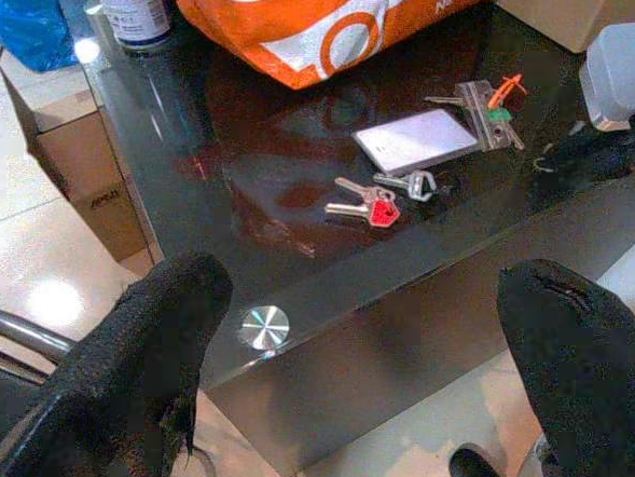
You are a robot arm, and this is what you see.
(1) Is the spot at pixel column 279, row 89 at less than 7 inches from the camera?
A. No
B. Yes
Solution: A
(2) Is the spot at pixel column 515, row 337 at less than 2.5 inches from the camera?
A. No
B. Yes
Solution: A
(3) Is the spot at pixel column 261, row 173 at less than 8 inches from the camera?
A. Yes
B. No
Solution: B
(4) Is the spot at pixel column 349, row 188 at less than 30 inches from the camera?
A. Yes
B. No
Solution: A
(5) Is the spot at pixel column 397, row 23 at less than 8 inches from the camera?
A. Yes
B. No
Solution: B
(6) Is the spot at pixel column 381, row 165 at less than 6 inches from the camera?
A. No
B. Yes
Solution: A
